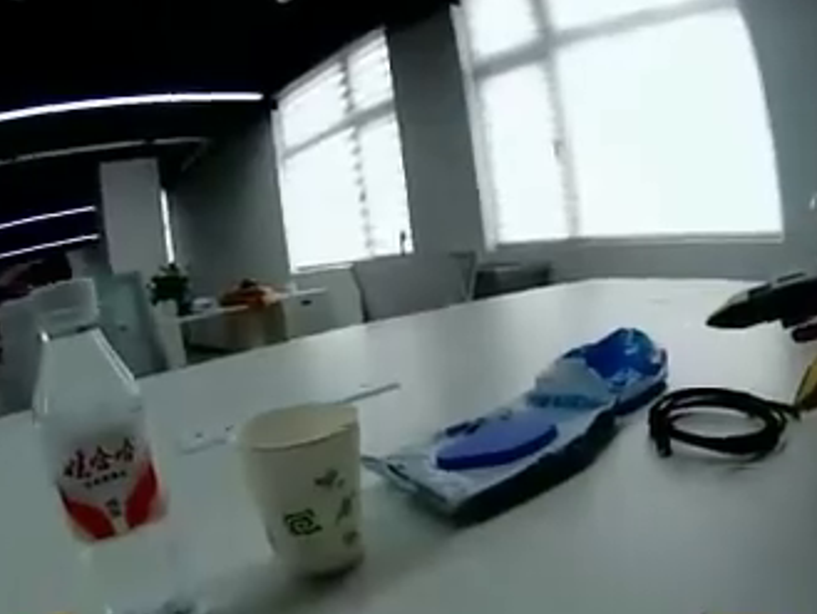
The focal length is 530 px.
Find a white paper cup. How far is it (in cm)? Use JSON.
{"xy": [301, 448], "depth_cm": 23.9}
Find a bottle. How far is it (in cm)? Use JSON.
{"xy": [88, 391], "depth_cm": 18.5}
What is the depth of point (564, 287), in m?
1.62
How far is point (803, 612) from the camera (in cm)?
16.6
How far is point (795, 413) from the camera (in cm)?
37.5
